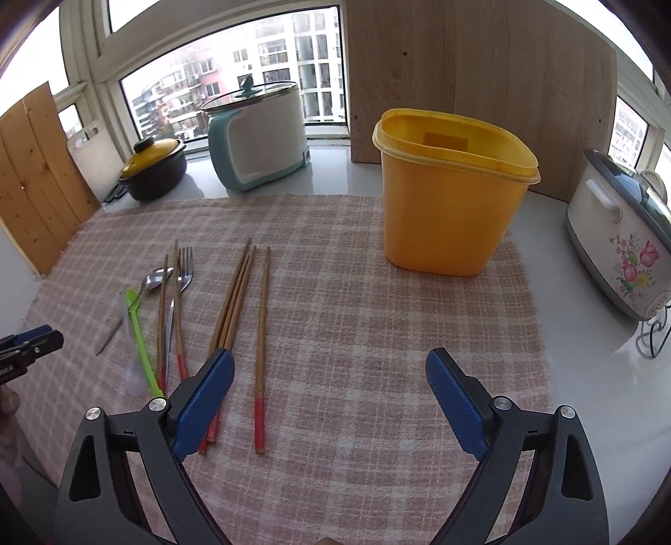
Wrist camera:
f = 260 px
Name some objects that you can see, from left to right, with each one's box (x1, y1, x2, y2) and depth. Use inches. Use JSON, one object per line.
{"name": "metal spoon", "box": [94, 267, 173, 356], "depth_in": 11.2}
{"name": "black pot", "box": [119, 137, 187, 202], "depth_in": 15.8}
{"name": "green spoon", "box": [125, 288, 164, 397], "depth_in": 10.4}
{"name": "metal fork", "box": [164, 247, 194, 376], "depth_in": 12.0}
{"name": "wooden chopstick", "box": [173, 238, 189, 380], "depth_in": 8.1}
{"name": "white electric pot", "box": [202, 76, 309, 191], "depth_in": 12.8}
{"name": "wooden chopstick", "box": [206, 246, 256, 443], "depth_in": 6.7}
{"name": "wooden chopstick", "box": [255, 247, 270, 455], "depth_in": 7.8}
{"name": "yellow plastic container", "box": [372, 109, 540, 276], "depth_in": 6.6}

